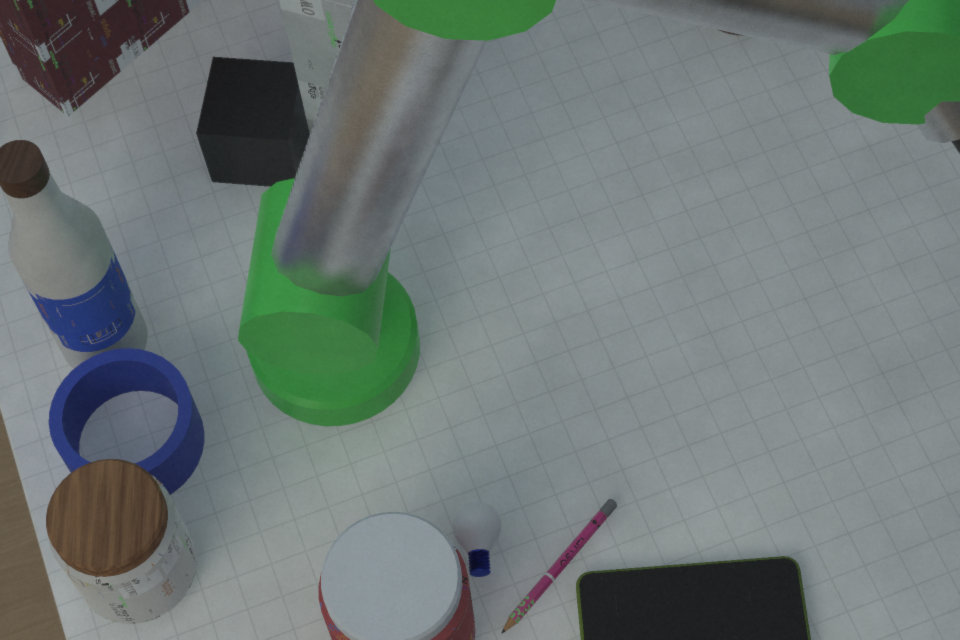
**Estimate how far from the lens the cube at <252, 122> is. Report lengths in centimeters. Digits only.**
130

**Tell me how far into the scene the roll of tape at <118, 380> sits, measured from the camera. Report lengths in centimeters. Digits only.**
127

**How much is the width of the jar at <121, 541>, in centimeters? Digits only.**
8

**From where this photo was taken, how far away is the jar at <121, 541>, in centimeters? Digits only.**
113

